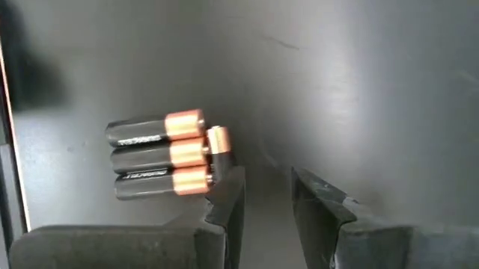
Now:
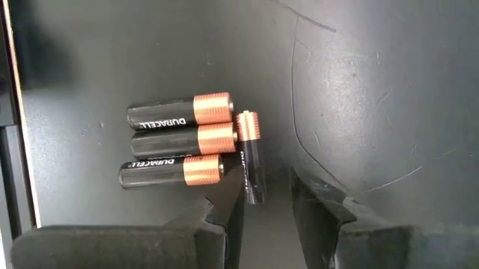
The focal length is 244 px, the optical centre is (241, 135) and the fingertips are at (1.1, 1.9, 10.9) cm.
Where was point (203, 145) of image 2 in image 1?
[176, 159]
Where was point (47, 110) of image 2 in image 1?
[37, 129]
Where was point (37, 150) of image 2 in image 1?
[27, 167]
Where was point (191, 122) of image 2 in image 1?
[165, 138]
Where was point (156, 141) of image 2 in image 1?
[133, 157]
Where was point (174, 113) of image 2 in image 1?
[148, 130]
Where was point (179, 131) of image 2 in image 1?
[154, 146]
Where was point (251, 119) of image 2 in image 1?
[220, 133]
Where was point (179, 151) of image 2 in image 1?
[157, 165]
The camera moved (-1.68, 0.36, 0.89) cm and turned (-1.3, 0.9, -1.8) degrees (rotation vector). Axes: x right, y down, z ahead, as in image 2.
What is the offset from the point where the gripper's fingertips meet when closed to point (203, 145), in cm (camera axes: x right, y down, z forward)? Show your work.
In image 1: (176, 159)
Lens distortion: small
With the camera's turn undone = (176, 159) rotated by (1.3, -0.9, 1.8) degrees = (171, 151)
Parallax in x = 171 - 203 = -32 px
Pixels from centre = 171 - 241 = -70 px
Depth = (focal length · move right - pixels from centre · move ahead) / parallax = (244 · (-1.68) - (-70) · 0.89) / (-32) = (-409.92 - (-62.3)) / (-32) = -347.62 / (-32) = 10.9 cm
Right of the camera = (x - centre x) · depth / focal length = (203 - 241) · 10.9 / 244 = -1.7 cm
Down from the camera = (y - centre y) · depth / focal length = (145 - 135) · 10.9 / 244 = 0.4 cm
Offset = (right, down, depth) - fingertips = (-1.7, 0.4, 10.9) - (1.1, 1.9, 10.9) = (-2.8, -1.5, 0.0) cm
Between the fingers? maybe
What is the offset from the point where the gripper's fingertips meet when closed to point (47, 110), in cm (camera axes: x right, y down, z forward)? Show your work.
In image 1: (37, 129)
Lens distortion: small, but the point shifts too little to triangulate reliably
Depth by eye ≈ 12.9 cm
Right of the camera ≈ -10.4 cm
Down from the camera ≈ -1.4 cm
Offset = (right, down, depth) - fingertips = (-10.4, -1.4, 12.9) - (1.1, 1.9, 10.9) = (-11.5, -3.3, 2.0) cm
Between the fingers? no
